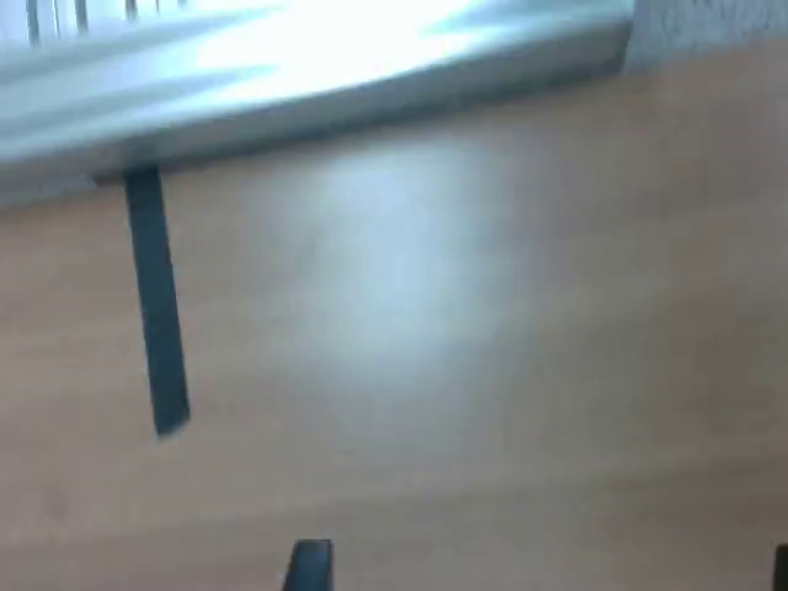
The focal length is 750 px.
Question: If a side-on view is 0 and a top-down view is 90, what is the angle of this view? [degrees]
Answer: 78°

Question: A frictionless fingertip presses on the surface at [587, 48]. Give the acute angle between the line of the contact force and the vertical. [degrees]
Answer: 84°

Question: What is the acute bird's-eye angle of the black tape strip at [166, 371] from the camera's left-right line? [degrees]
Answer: 81°

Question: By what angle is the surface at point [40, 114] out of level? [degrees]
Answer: 6°

